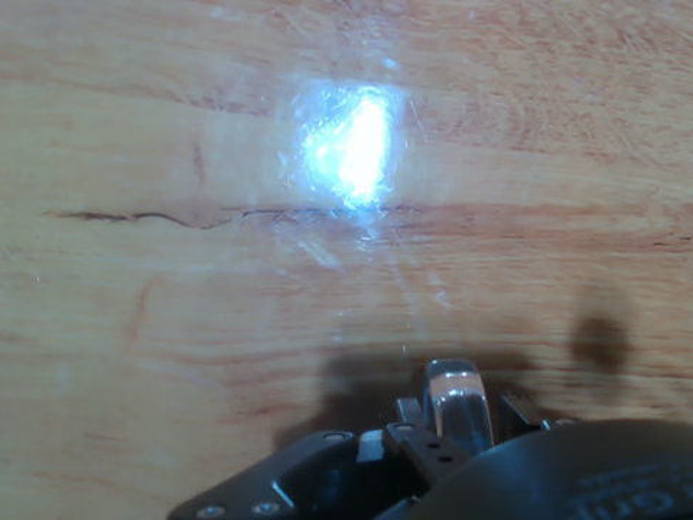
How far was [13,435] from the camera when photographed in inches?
12.10

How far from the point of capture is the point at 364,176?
30.5cm

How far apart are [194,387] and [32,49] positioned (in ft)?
0.57

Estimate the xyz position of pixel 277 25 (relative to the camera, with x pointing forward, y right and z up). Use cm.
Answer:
(30.4, -3.2, 10.9)

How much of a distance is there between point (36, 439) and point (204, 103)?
175mm

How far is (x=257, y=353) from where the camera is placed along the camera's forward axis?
1.006ft

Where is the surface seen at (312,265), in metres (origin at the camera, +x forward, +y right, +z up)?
(0.306, -0.016, -0.002)

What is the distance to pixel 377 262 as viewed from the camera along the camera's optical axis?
30.5 cm

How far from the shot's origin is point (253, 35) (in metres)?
0.30

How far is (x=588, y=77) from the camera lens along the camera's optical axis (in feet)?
1.00

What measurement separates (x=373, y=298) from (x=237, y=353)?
6.9cm

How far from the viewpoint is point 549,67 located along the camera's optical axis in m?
0.30

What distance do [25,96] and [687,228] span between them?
1.029ft

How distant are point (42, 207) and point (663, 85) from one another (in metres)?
0.29

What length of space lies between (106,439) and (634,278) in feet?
0.85

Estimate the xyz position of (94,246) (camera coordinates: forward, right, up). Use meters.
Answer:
(0.306, -0.117, 0.006)

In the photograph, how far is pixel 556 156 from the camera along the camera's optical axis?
0.30 m

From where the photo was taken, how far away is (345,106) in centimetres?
30.4
